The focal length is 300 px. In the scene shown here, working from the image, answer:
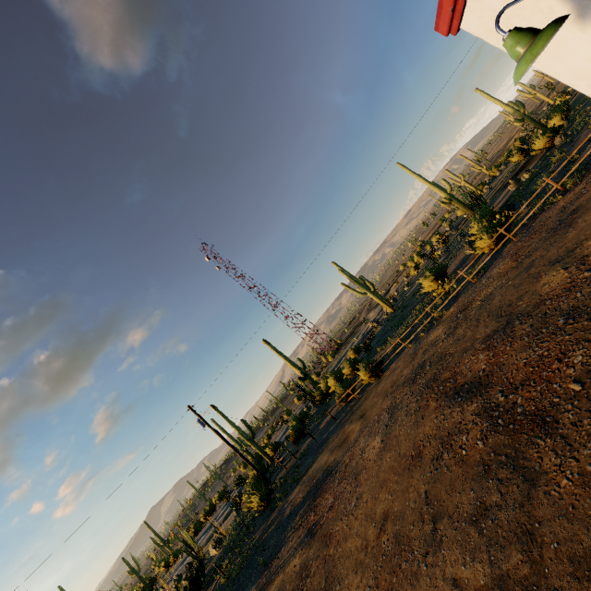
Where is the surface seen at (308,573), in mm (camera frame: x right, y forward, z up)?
(398, 8781, -8274)

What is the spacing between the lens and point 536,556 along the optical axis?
12.6 ft

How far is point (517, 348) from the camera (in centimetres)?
727

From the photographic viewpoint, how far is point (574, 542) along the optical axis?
3.58 meters

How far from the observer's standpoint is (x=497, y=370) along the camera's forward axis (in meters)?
7.39

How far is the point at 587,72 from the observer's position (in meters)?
2.80

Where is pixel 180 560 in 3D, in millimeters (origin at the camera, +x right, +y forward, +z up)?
(-16183, 41594, -37239)

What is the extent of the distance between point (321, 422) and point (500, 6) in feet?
84.0

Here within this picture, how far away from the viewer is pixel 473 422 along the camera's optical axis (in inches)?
266

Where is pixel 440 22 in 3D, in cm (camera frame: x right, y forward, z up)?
(161, 328, 303)

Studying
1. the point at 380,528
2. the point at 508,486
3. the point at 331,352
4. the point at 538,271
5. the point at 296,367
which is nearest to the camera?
the point at 508,486

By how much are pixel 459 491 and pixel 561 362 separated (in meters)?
3.20

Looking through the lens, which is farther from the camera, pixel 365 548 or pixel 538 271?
pixel 538 271

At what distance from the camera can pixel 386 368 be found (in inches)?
736

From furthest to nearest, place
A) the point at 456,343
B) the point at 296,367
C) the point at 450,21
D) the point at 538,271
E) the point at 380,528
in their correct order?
the point at 296,367 → the point at 456,343 → the point at 538,271 → the point at 380,528 → the point at 450,21

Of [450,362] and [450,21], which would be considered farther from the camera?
[450,362]

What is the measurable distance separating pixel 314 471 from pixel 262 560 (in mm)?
4723

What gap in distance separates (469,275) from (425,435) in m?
10.9

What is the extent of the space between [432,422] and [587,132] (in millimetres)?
20404

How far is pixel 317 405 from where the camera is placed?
30.6 metres

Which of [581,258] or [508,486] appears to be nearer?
[508,486]

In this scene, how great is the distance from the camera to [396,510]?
709cm

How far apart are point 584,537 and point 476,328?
770 cm
